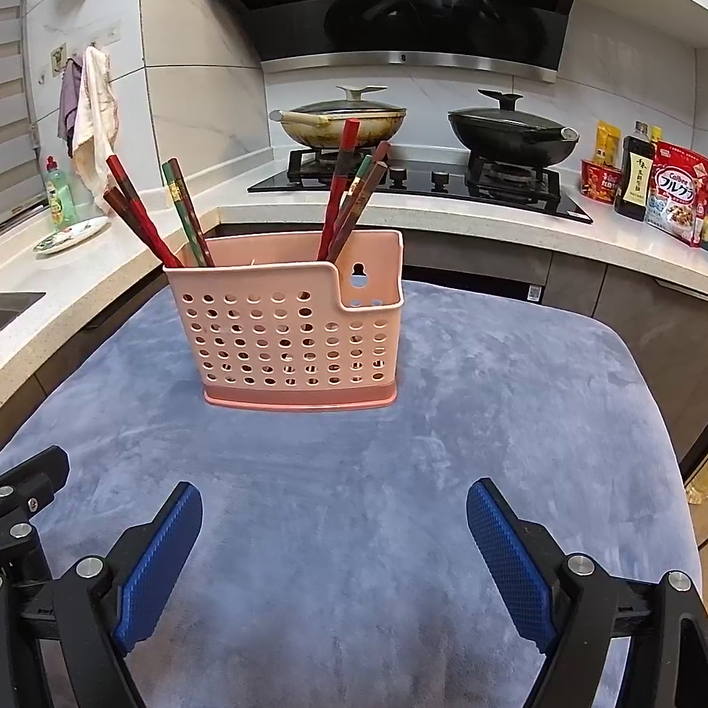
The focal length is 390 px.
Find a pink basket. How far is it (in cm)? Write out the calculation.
Pixel: (274, 339)
Edges: (182, 323), (400, 318)
Apparent size = √((400 − 182)² + (323 − 318)²) = 218 px
Real size ≈ 17.9 cm
Distance from the camera = focal length × real size / apparent size = 390 × 17.9 / 218 = 32.0 cm
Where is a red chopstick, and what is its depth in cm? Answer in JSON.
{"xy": [348, 141], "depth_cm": 19.8}
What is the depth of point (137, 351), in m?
0.44
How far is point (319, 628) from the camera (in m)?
0.21
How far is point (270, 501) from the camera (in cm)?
28.4
